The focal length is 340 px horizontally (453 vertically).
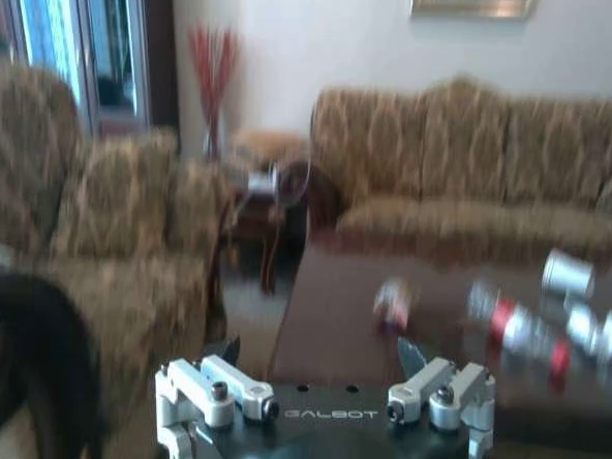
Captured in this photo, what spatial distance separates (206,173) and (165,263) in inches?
13.11

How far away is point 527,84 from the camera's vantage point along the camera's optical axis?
7.965ft

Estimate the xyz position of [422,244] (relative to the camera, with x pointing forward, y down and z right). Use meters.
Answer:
(1.292, 0.042, 0.445)

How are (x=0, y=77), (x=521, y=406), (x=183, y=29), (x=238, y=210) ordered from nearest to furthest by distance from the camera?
(x=521, y=406) < (x=0, y=77) < (x=238, y=210) < (x=183, y=29)

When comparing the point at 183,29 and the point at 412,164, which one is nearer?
the point at 412,164

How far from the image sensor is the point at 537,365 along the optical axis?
0.663 metres

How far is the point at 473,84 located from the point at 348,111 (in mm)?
889

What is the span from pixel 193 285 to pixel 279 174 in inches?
33.11

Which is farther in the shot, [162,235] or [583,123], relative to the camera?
[583,123]

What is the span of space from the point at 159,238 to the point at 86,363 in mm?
566

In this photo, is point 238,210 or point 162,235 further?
point 238,210

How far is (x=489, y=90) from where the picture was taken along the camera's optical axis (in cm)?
228.9

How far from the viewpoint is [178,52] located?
272.3 cm

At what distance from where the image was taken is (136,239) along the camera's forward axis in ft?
4.004

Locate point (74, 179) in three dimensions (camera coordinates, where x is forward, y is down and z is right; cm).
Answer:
(129.1, -14.7, -90.1)

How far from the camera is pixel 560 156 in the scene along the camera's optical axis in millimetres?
2150

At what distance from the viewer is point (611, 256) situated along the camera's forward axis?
122.4 centimetres

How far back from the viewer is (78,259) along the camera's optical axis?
1.172 m

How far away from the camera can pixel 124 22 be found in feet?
7.804

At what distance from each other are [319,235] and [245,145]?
1.126 meters

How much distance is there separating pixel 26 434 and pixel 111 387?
0.185 meters

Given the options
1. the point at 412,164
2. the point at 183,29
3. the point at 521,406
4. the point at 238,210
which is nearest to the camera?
the point at 521,406

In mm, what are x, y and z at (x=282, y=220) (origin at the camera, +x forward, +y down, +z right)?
(1897, -40, -134)
